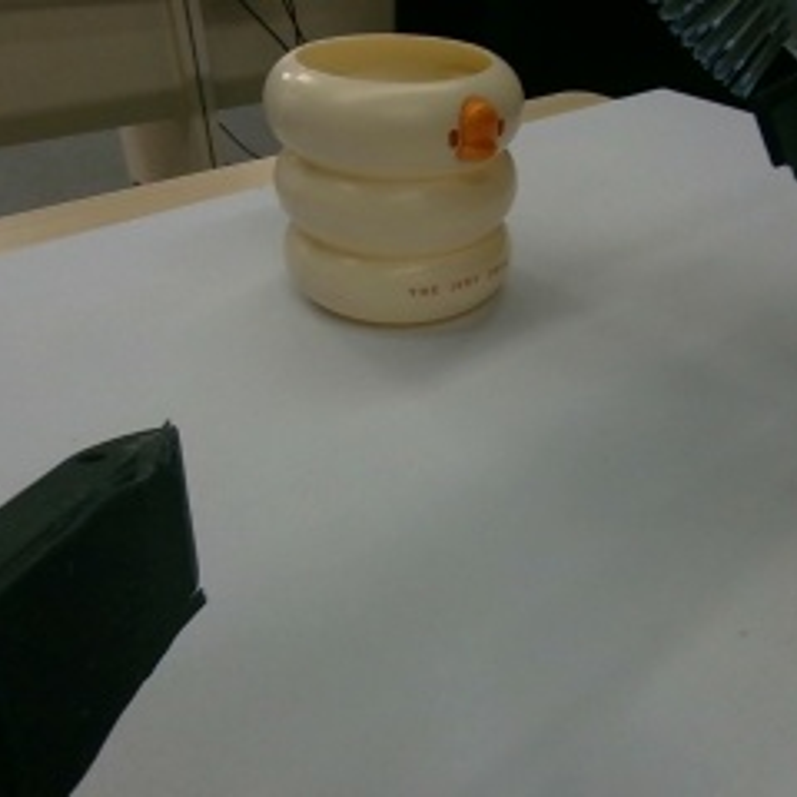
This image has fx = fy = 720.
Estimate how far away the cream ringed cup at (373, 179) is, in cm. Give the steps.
Physical span ≈ 9.8 cm
Edges: (277, 179), (516, 179)
Span in pixels = 516 − 277 = 239 px
Depth = focal length × physical span ÷ span in pixels = 720 × 9.8 ÷ 239 = 29.5 cm
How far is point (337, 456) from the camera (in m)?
0.253
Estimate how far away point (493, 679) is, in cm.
18.9
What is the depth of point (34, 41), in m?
1.371
